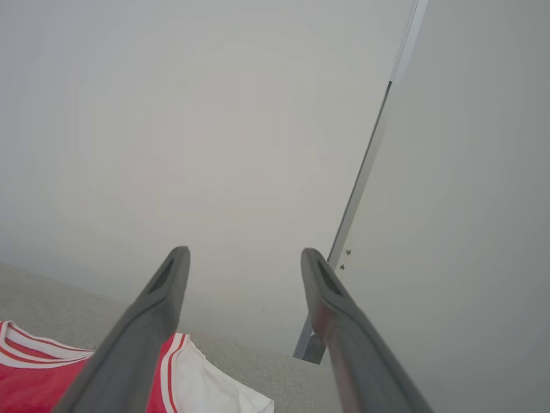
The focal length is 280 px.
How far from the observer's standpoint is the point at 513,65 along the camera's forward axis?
556 millimetres

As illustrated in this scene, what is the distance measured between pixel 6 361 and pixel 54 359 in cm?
4.1

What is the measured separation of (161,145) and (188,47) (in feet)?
0.621

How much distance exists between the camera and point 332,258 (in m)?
0.603

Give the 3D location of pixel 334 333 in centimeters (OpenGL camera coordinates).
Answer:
(1.6, -3.4, -7.6)

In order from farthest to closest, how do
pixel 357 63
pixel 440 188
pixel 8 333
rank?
1. pixel 440 188
2. pixel 357 63
3. pixel 8 333

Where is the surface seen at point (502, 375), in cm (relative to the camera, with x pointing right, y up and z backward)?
(52.8, -39.1, -66.0)

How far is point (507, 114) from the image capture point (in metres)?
0.576

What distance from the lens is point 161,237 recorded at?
0.598 meters

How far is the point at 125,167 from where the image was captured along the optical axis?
1.889 feet

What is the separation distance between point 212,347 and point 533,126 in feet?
2.284

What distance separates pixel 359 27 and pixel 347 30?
0.80 inches

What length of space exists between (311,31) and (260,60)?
0.099 m

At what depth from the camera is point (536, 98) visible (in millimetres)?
566

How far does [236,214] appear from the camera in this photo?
57.9cm

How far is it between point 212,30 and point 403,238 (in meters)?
0.562

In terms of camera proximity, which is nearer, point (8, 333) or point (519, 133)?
point (8, 333)

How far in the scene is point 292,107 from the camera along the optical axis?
54.2cm

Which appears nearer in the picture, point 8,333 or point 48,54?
point 8,333

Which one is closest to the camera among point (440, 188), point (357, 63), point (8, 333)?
point (8, 333)

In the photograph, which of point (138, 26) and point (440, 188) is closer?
point (138, 26)

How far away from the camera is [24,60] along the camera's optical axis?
0.547 m

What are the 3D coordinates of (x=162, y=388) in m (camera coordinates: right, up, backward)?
(-0.111, -0.181, -0.255)
